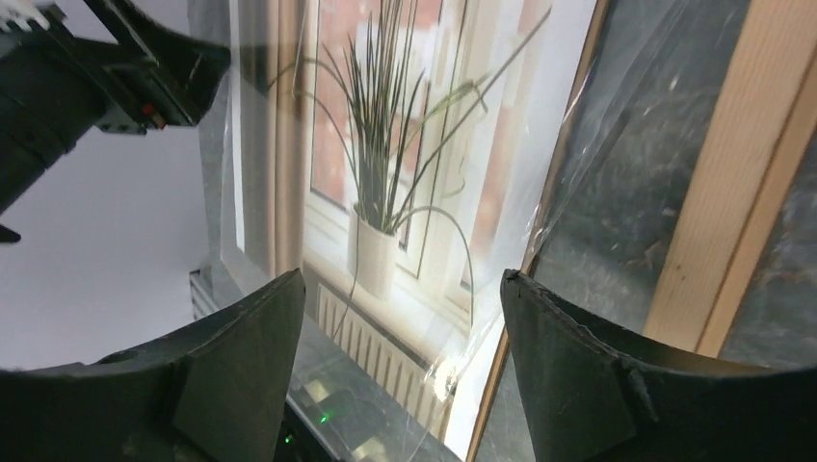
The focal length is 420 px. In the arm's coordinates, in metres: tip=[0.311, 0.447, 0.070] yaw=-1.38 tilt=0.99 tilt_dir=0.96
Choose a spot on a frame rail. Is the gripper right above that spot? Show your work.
Frame rail: at (751, 173)
Where the gripper would land: (494, 248)
Offset right in the picture ≈ 0.086 m
Offset up in the picture ≈ 0.040 m
Picture right, in the arm's axes = (cos(yaw), sin(yaw)) = (cos(-1.38), sin(-1.38)) = (0.190, -0.982)
Picture up, in the arm's axes = (-sin(yaw), cos(yaw)) = (0.982, 0.190)
Move = offset right * picture right + offset up * picture up = 0.086 * (0.190, -0.982) + 0.040 * (0.982, 0.190) = (0.056, -0.077) m
Goal = tip + move = (0.311, 0.447) + (0.056, -0.077) = (0.367, 0.370) m
Distance to move = sqrt(0.056^2 + (-0.077)^2) = 0.095 m
Lined up (within 0.02 m)? 0.095 >= 0.02, so no
